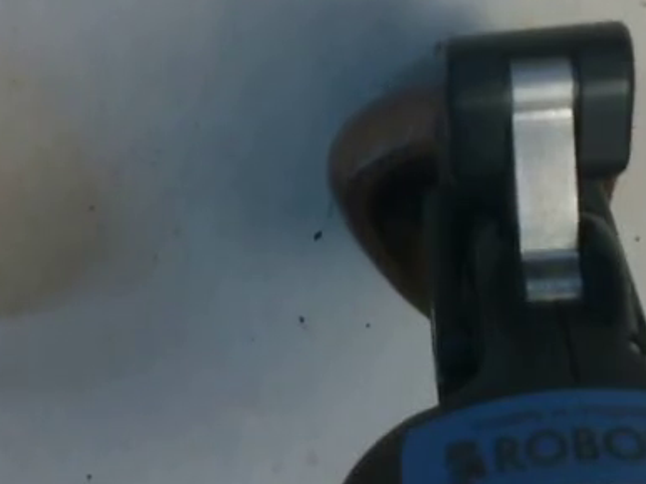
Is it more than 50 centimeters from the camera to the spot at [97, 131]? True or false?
false
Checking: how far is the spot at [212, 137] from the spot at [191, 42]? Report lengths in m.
0.032
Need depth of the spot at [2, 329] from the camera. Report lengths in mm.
345
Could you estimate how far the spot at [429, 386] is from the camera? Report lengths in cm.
38.1
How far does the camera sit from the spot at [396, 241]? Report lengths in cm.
29.6
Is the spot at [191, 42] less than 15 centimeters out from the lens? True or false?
false
